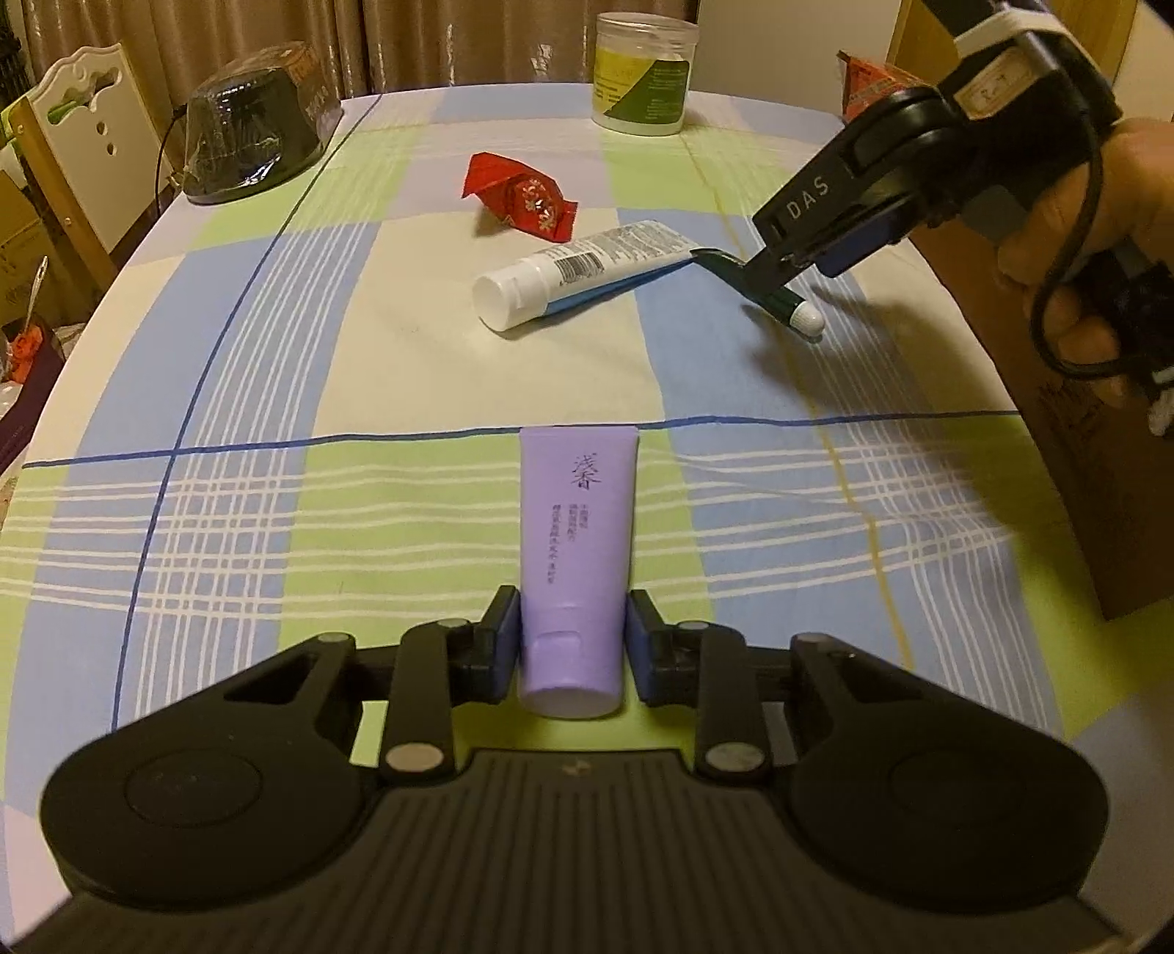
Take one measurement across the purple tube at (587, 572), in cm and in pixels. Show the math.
Real size ~ 3.0 cm
Edge pixels: (520, 572), (629, 572)
Apparent size = 629 - 520 = 109 px
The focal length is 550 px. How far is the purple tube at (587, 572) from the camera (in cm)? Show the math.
Depth = focal length * real size / apparent size = 550 * 3.0 / 109 = 15.1 cm
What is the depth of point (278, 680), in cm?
7.8
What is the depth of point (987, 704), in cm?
14.7
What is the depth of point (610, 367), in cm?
23.1
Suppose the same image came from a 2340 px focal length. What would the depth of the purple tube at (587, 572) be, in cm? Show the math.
Depth = focal length * real size / apparent size = 2340 * 3.0 / 109 = 64.4 cm
